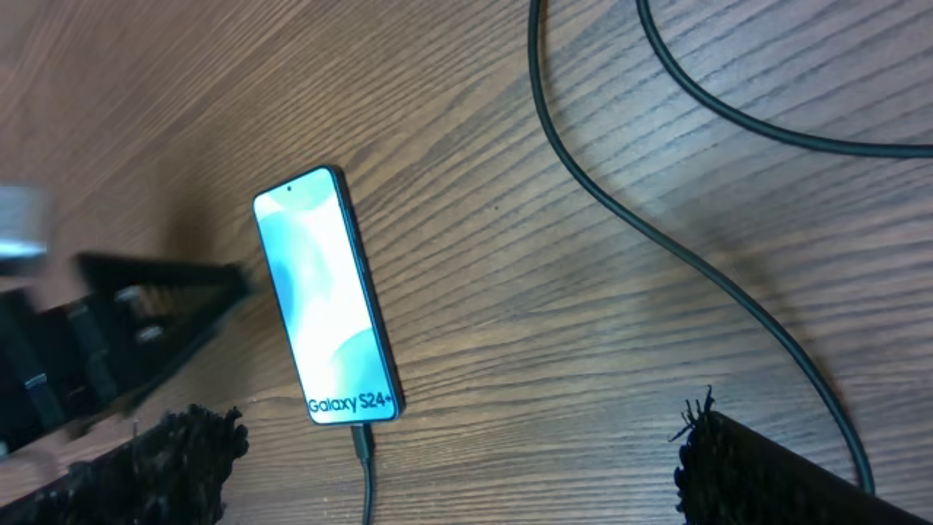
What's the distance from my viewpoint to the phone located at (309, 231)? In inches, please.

11.5 inches.

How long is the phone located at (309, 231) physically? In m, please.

0.157 metres.

